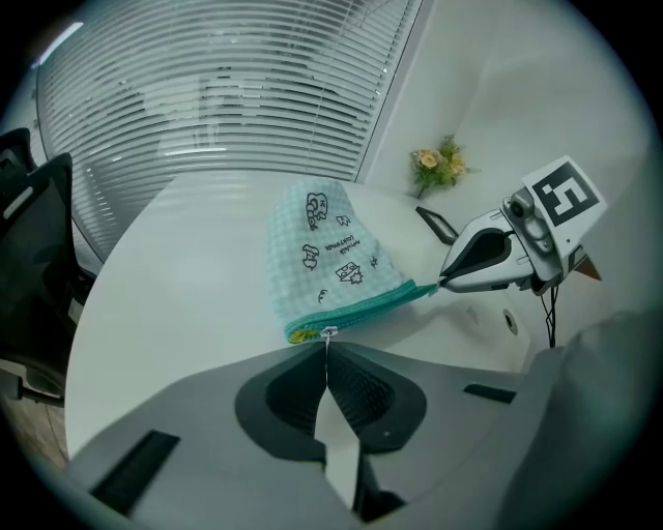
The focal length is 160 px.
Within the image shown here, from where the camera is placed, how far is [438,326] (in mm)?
172

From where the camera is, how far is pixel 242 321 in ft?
0.420

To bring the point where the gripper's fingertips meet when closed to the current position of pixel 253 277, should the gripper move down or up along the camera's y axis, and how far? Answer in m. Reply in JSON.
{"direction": "up", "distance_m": 0.040}

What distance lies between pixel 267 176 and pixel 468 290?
45.5cm

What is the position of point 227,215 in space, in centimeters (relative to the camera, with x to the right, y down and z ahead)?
(-16.6, -8.1, 21.8)

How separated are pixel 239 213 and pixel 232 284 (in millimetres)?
138

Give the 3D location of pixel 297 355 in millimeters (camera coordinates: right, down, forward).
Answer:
(-20, 54, 85)

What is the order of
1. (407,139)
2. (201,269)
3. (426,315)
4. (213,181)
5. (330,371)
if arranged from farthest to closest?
(407,139)
(213,181)
(426,315)
(201,269)
(330,371)

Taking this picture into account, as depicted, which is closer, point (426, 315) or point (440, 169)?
point (426, 315)

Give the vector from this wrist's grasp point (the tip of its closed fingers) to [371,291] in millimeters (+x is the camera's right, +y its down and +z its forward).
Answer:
(31, -29, 37)

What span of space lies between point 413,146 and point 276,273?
1.896 ft

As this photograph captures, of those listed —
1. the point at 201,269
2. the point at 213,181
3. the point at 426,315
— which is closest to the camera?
the point at 201,269

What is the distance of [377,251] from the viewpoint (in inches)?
7.11

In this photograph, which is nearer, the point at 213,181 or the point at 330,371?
the point at 330,371

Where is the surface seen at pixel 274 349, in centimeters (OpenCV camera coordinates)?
(-4.9, 7.2, 12.0)

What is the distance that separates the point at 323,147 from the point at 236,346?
1.626 feet

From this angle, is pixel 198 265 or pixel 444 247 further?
pixel 444 247

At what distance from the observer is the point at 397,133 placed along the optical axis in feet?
1.190

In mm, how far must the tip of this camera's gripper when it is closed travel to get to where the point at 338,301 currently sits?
38

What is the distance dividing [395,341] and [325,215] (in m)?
0.158

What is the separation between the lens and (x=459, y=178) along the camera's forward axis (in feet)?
1.356

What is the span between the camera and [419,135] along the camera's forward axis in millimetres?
371

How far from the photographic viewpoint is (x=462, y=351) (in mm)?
153

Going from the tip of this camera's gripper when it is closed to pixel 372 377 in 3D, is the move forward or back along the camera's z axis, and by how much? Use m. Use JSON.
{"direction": "back", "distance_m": 0.046}

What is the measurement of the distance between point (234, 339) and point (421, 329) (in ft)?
0.651

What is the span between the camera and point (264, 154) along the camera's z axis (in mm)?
349

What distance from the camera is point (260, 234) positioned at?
8.14 inches
